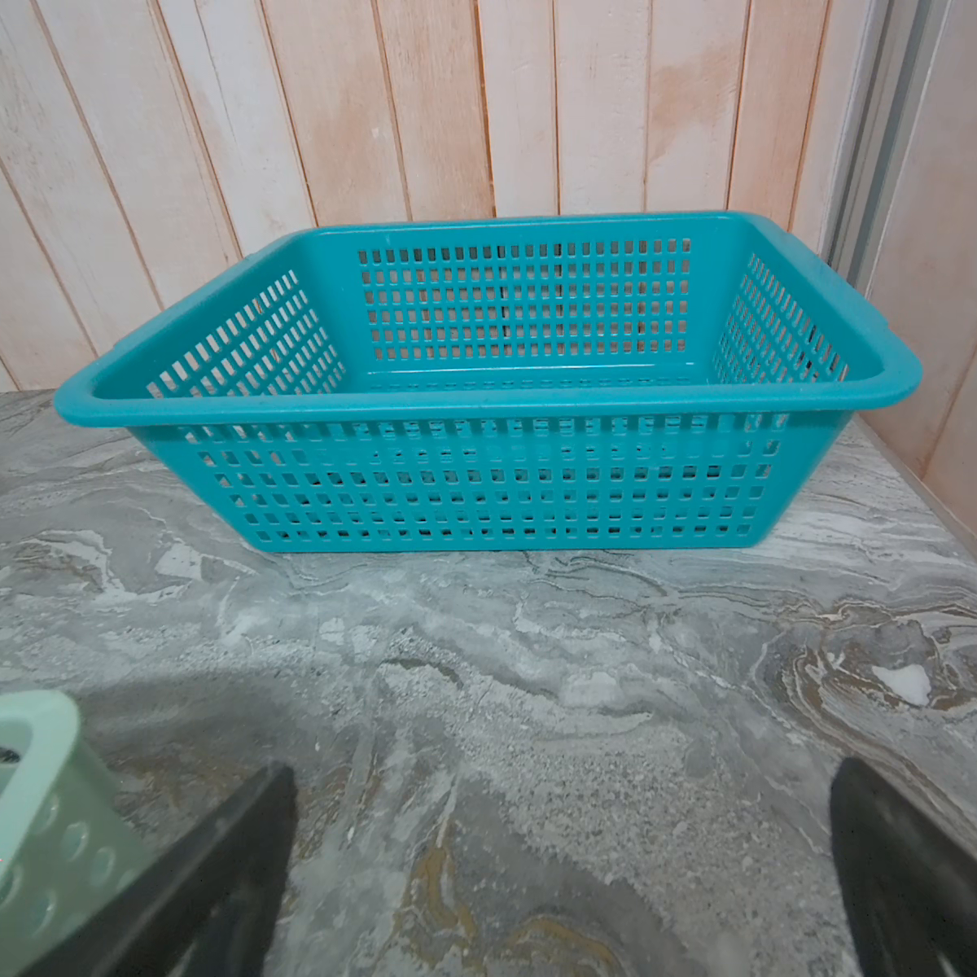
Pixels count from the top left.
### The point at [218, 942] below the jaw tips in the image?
Yes

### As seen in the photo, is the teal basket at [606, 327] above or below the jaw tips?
Above

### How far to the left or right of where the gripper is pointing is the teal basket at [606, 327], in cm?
Right: 3.9cm

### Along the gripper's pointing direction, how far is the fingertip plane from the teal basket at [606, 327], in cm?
37.1cm

